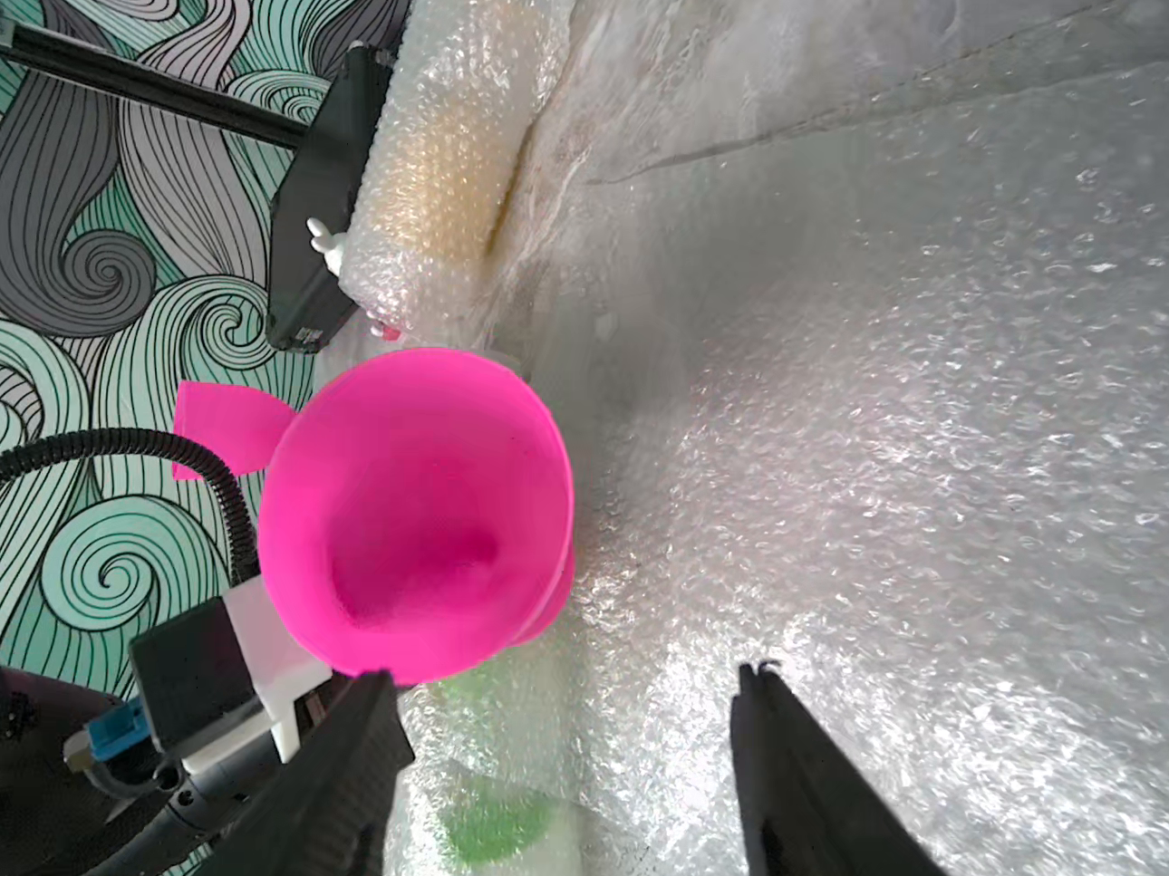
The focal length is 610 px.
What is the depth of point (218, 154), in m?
0.801
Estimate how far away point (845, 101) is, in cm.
25.7
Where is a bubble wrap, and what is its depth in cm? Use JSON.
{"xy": [489, 22], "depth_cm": 39.0}
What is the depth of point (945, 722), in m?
0.201
